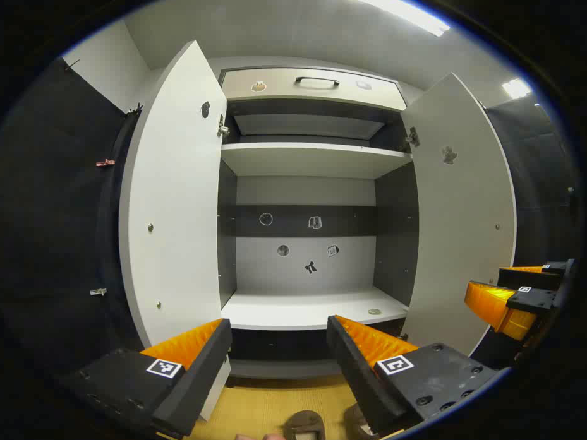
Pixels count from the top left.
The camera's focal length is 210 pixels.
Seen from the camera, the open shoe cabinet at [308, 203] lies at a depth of 27.5 inches.
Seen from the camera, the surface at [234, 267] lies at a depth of 24.8 inches.
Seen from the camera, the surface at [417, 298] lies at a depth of 14.8 inches.
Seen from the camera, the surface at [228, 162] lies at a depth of 20.4 inches.
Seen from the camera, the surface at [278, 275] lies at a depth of 26.5 inches.
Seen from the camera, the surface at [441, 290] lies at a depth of 12.0 inches.
